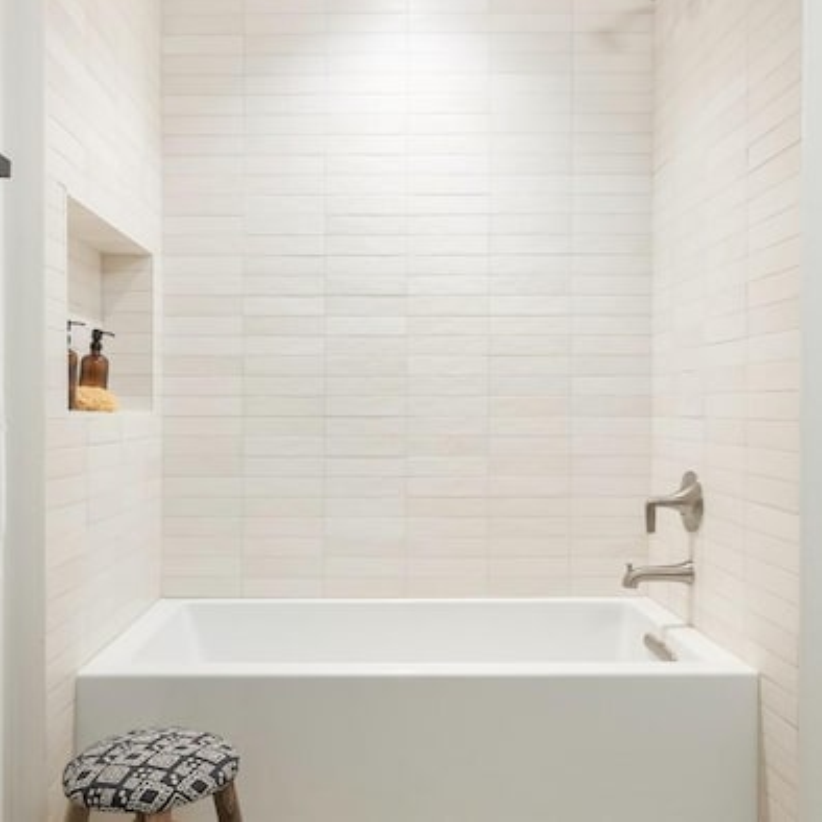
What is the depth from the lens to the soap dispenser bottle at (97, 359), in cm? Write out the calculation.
Edges: (99, 328), (93, 387)
Actual size across the view ~ 15.0 cm
Size in pixels = sqrt((99 - 93)**2 + (387 - 328)**2) = 59 px
Focal length ~ 1010 px
Depth = focal length * actual size / size in pixels = 1010 * 15.0 / 59 = 256.8 cm
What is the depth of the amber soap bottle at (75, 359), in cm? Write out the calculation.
Edges: (76, 320), (69, 409)
Actual size across the view ~ 21.8 cm
Size in pixels = sqrt((76 - 69)**2 + (409 - 320)**2) = 89 px
Depth = focal length * actual size / size in pixels = 1010 * 21.8 / 89 = 247.4 cm
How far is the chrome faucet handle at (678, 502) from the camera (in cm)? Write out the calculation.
Edges: (690, 471), (690, 532)
Actual size across the view ~ 16.1 cm
Size in pixels = 532 - 471 = 61 px
Depth = focal length * actual size / size in pixels = 1010 * 16.1 / 61 = 266.6 cm
